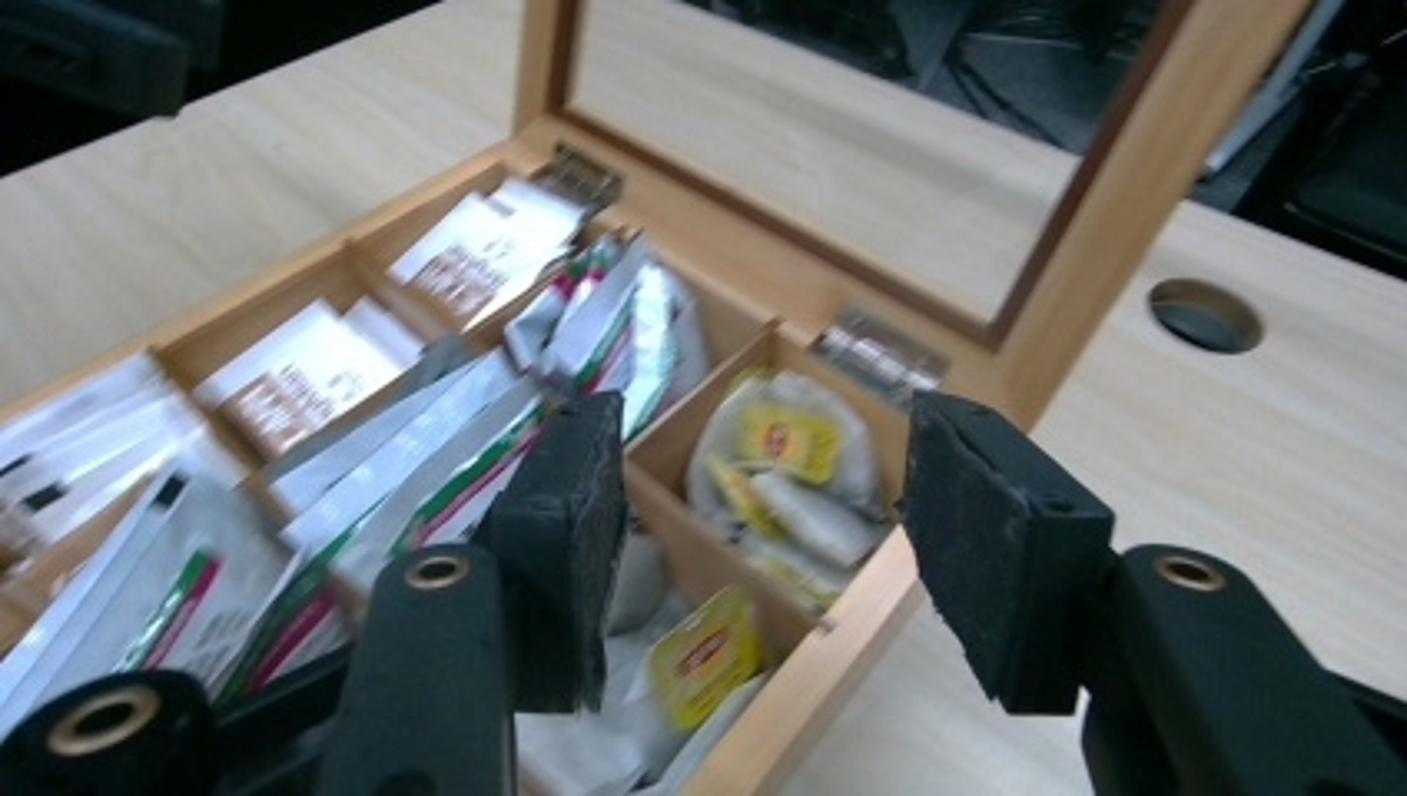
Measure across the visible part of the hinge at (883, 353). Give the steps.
True span ~ 1.8 cm
Opposite edges: (865, 382), (897, 332)
Span in the image = sqrt((897 - 865)**2 + (382 - 332)**2) = 59 px
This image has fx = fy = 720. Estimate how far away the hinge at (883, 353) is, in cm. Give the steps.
Depth = focal length * true span / span in the image = 720 * 1.8 / 59 = 22.0 cm
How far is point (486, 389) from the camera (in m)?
0.20
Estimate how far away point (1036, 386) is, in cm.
19.5
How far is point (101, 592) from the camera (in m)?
0.16
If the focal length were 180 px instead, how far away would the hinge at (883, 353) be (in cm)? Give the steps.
Depth = focal length * true span / span in the image = 180 * 1.8 / 59 = 5.5 cm
